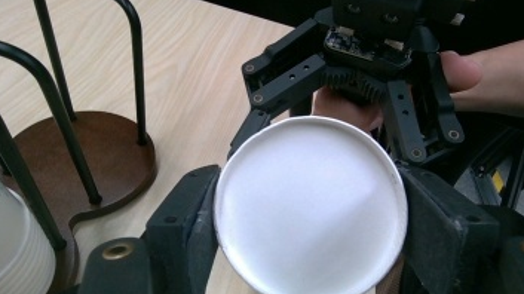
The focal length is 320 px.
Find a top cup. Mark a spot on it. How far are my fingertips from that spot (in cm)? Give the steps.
Where the fingertips would meet: pixel (303, 189), depth ~ 11.4 cm
Top cup: pixel (312, 202), depth ~ 8.7 cm
Ahead = object depth - fingertip depth = 8.7 - 11.4 = -2.7 cm
Right of the fingertips ~ 0.0 cm
Down from the fingertips ~ 0.2 cm
Straight-line distance = sqrt(ahead**2 + right**2 + down**2) = sqrt((-2.7)**2 + 0.0**2 + 0.2**2) = 2.7 cm
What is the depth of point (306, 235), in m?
0.087
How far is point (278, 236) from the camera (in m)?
0.087
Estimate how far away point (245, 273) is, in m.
0.085
